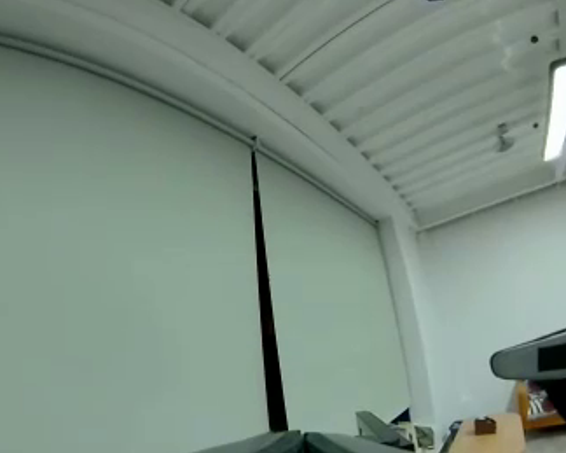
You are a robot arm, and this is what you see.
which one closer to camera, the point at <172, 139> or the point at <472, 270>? point at <172, 139>
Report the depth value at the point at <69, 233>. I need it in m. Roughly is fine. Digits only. 0.8
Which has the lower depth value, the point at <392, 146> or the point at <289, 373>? point at <289, 373>
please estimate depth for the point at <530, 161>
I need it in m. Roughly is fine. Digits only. 2.5
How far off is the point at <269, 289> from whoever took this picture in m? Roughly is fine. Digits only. 1.3
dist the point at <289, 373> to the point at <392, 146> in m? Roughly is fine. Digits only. 2.2
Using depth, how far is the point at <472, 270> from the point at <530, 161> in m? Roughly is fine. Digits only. 1.6
